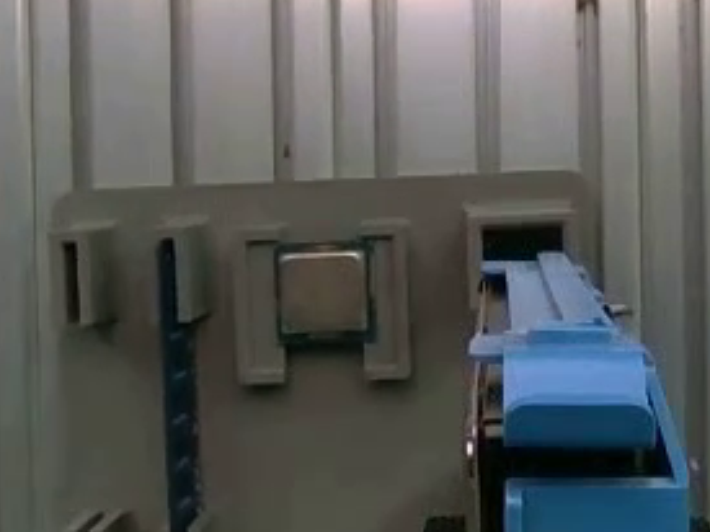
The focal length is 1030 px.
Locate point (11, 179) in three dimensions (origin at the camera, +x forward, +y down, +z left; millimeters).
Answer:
(423, -35, 134)

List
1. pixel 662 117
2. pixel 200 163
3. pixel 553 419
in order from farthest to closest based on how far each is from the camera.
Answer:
pixel 200 163 > pixel 662 117 > pixel 553 419

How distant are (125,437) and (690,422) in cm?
22.0

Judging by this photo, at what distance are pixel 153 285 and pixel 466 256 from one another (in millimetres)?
120

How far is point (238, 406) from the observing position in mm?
411

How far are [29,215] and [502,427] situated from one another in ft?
1.101

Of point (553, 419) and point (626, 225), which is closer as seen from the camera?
point (553, 419)

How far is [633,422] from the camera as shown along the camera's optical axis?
4.66 inches

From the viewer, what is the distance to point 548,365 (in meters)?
0.126

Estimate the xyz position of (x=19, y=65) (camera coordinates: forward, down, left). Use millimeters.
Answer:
(419, -80, 131)

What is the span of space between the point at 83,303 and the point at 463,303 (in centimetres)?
13.9

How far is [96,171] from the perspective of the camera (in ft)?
1.373

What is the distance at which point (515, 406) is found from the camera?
12.0 cm

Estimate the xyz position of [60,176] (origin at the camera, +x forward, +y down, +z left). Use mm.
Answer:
(420, -36, 114)

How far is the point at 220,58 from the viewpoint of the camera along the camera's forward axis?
40.8cm

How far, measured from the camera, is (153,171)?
0.415 m

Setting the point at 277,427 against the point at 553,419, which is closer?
the point at 553,419

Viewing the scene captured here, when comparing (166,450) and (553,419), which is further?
(166,450)

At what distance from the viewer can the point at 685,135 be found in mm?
390

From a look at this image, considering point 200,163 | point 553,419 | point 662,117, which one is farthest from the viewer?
point 200,163

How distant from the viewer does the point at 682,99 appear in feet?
1.275

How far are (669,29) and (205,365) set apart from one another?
8.78 inches

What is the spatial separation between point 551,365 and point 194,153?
0.305 metres
